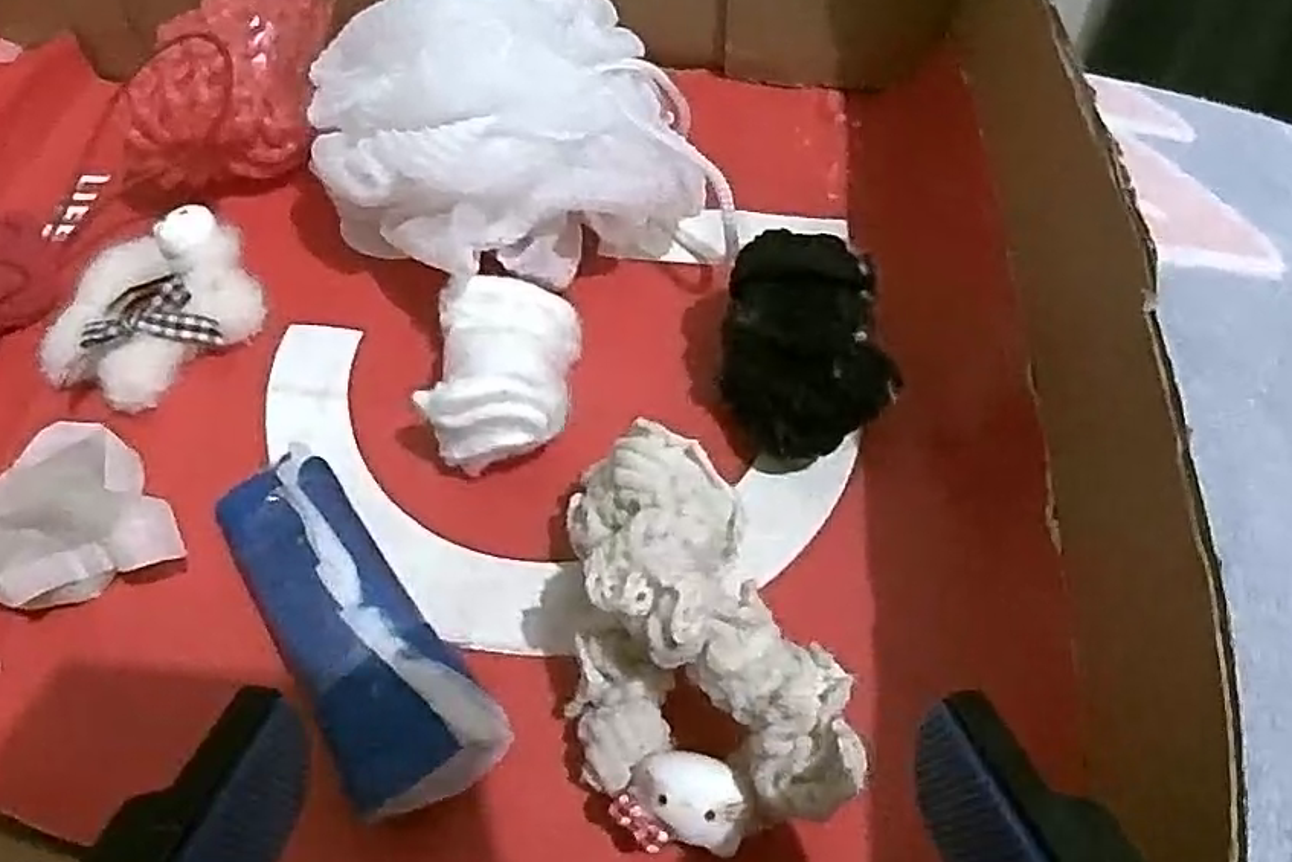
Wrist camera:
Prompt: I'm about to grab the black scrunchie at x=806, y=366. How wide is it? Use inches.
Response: 1.4 inches

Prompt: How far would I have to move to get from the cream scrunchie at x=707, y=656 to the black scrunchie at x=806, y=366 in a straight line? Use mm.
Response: 72 millimetres

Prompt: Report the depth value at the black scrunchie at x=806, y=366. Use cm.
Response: 18.6 centimetres

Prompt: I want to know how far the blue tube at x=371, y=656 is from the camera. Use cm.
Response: 15.7 centimetres

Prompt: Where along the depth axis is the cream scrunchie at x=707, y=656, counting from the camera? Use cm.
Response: 13.8 centimetres

